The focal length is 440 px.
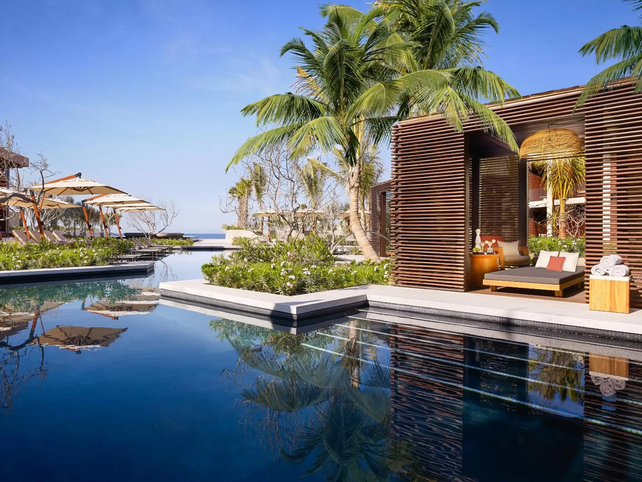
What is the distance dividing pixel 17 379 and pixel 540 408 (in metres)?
4.67

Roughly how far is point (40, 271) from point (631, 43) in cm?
1342

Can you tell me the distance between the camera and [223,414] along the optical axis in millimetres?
3488

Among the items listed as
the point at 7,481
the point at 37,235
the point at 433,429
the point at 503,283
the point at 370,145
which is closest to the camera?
the point at 7,481

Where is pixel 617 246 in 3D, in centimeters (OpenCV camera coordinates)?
(436, 8, 649)

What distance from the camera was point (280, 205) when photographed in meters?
12.7

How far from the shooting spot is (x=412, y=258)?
349 inches

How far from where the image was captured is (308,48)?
33.7 ft

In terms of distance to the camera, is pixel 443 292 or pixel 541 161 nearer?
pixel 443 292

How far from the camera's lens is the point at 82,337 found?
19.5ft

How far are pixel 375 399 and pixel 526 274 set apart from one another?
525 cm

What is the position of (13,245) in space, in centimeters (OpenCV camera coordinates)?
(-904, 13, 1318)

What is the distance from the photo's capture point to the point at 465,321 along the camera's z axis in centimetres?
649

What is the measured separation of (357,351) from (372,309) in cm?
255

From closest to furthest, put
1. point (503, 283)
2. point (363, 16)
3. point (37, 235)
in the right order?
1. point (503, 283)
2. point (363, 16)
3. point (37, 235)

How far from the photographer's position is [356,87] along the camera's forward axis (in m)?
9.97

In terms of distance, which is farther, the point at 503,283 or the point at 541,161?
the point at 541,161

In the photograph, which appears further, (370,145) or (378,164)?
(378,164)

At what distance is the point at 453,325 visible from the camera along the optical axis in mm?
6341

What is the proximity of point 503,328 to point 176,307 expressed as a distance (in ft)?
18.1

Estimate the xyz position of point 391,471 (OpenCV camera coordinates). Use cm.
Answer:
(41, 135, 260)

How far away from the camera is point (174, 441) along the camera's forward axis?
3045mm

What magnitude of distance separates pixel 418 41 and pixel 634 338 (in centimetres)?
794
